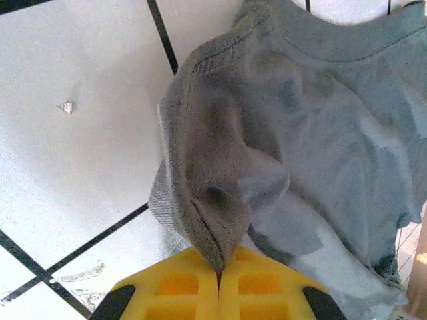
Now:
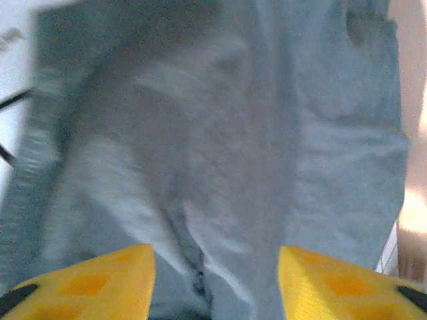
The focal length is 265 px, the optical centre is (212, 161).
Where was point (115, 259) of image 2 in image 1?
on the gripper
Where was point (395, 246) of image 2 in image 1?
[407, 277]
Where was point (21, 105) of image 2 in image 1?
out of view
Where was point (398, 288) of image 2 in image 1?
on the gripper
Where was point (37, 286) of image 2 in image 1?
on the gripper
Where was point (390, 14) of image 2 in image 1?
out of view
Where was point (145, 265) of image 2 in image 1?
on the gripper
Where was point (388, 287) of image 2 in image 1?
on the gripper
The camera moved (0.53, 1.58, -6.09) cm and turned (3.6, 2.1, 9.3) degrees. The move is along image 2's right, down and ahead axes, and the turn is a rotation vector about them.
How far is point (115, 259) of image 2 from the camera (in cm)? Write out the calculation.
In image 1: it moves with the camera, so can't triangulate
Depth by eye ≈ 7.8 cm
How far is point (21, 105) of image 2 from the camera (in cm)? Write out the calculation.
In image 1: out of view, so can't triangulate
Depth by eye ≈ 13.8 cm
